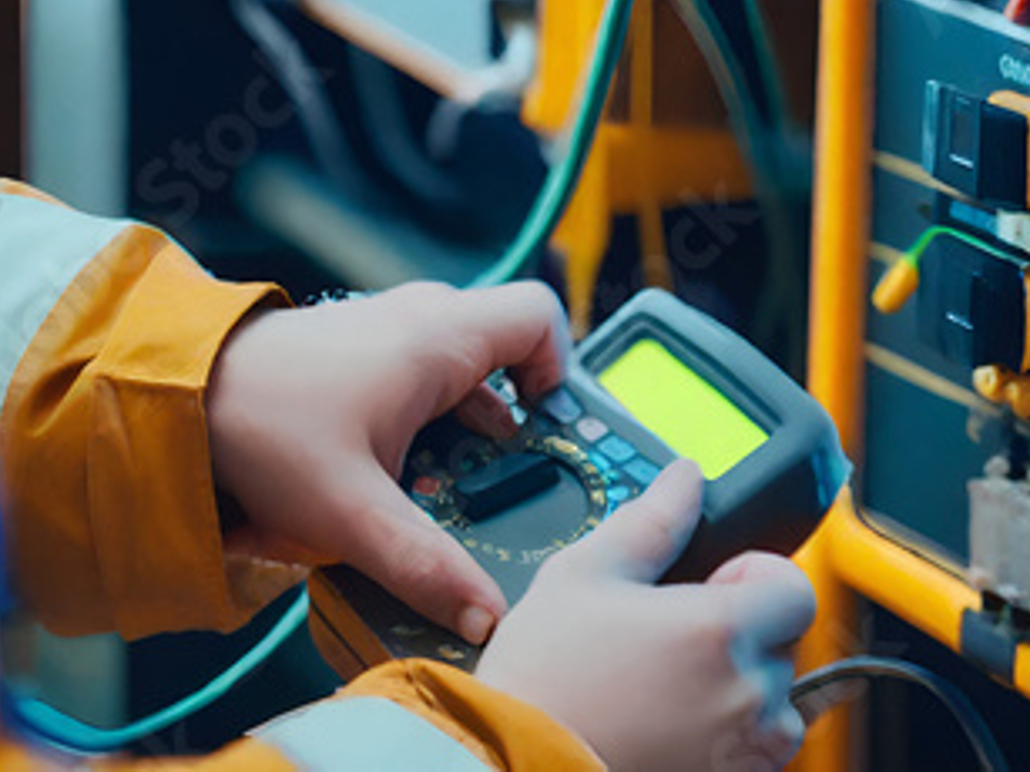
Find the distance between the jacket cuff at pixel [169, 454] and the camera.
roughly 1.245 metres
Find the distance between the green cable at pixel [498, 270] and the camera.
roughly 1.527 metres
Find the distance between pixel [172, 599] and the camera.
roughly 1.273 metres
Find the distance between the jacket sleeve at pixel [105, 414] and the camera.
roughly 1.245 metres
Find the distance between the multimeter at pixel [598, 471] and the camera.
roughly 1.252 metres
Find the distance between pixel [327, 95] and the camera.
roughly 1.723 metres
